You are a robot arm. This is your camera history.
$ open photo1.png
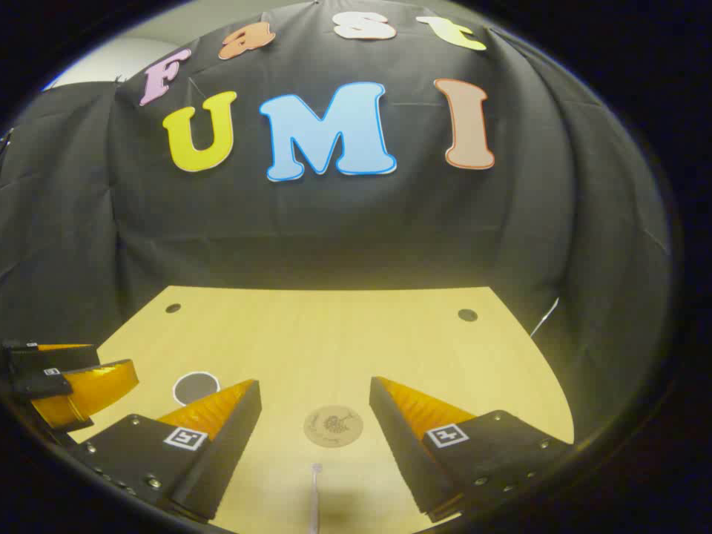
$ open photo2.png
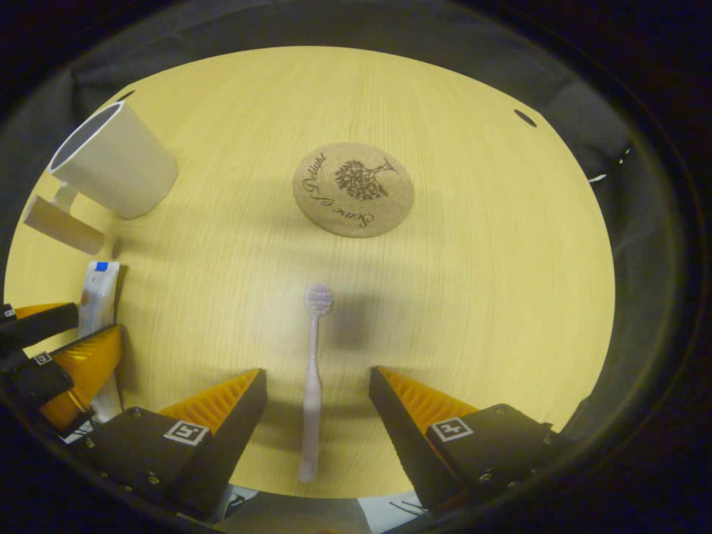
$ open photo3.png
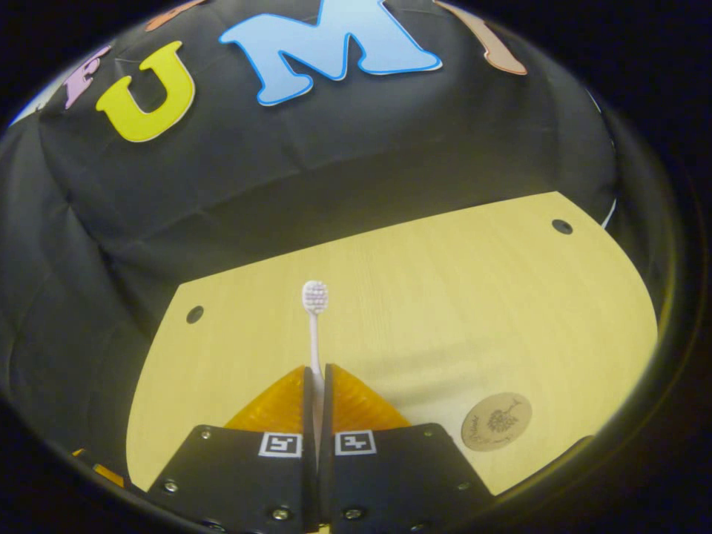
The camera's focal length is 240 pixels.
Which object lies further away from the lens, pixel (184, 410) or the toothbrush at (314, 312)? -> Pixel (184, 410)
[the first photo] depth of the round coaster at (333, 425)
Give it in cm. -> 29.2 cm
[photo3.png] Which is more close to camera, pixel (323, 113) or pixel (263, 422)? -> Pixel (263, 422)
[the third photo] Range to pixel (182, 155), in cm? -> 41.4 cm
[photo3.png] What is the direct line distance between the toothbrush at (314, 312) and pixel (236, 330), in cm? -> 36.8 cm
